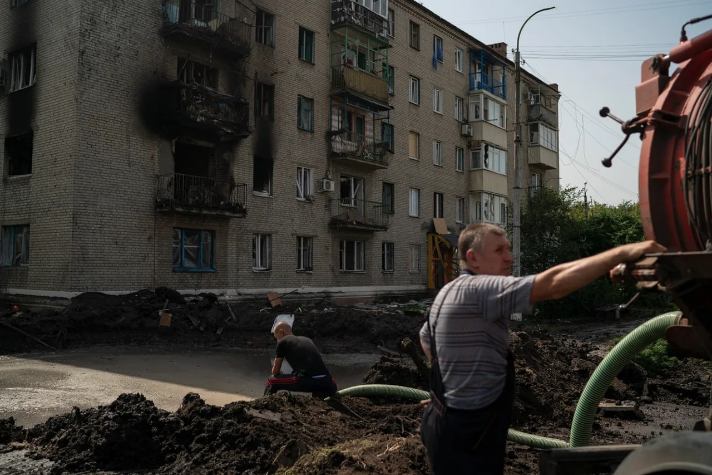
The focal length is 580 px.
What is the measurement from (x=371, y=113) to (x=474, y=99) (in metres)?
9.43

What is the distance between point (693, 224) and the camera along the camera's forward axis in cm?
266

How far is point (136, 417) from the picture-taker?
575 centimetres

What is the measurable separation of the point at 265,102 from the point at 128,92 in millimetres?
5689

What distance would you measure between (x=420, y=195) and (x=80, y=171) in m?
17.5

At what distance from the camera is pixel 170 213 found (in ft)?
60.4

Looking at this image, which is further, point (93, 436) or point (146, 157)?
point (146, 157)

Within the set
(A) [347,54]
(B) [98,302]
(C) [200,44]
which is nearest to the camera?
(B) [98,302]

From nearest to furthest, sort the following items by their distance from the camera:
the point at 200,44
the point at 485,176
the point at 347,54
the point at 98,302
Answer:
the point at 98,302 < the point at 200,44 < the point at 347,54 < the point at 485,176

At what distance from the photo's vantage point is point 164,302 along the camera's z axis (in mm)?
16469

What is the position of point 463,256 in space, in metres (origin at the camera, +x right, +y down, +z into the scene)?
(0.54, 0.10, 2.93)

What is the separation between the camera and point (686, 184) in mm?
2723

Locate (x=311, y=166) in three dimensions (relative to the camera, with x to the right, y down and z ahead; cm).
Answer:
(-180, -290, 2372)

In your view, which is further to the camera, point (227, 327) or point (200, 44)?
point (200, 44)

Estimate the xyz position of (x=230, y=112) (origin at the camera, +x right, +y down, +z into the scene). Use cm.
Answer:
(-417, -415, 1931)

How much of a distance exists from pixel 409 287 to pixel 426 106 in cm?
957

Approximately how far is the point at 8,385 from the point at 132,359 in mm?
3021

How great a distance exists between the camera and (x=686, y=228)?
2740 millimetres

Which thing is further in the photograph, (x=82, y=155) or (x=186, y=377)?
(x=82, y=155)

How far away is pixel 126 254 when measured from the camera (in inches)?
685

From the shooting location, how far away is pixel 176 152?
2011cm

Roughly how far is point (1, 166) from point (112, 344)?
917cm

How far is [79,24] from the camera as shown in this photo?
16.8 metres
